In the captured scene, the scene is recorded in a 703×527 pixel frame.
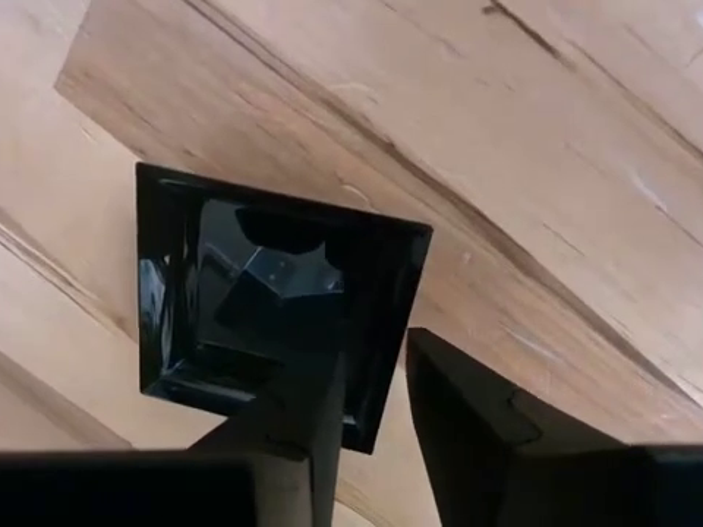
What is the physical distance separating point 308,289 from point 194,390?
5.0 cm

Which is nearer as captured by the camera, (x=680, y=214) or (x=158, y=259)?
(x=680, y=214)

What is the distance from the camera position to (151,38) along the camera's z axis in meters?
0.10

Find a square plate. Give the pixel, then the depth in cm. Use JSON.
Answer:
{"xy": [254, 299], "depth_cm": 12.3}

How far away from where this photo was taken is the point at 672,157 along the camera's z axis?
98 millimetres

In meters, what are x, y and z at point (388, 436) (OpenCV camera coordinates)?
(0.011, 0.051, 0.140)

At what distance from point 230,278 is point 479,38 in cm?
7.9

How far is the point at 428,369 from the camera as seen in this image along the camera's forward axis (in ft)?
0.28

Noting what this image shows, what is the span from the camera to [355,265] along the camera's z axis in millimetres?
115

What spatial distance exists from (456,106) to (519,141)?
0.01 meters

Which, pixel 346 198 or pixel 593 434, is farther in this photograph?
pixel 346 198

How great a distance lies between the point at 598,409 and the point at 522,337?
29 mm

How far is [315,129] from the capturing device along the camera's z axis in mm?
106

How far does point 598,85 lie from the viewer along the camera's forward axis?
0.09 metres

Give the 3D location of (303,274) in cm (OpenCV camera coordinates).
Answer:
(-1.2, 0.3, 11.8)

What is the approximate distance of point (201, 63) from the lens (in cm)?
10.4

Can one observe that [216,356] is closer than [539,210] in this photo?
No

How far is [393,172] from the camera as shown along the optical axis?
0.11 meters
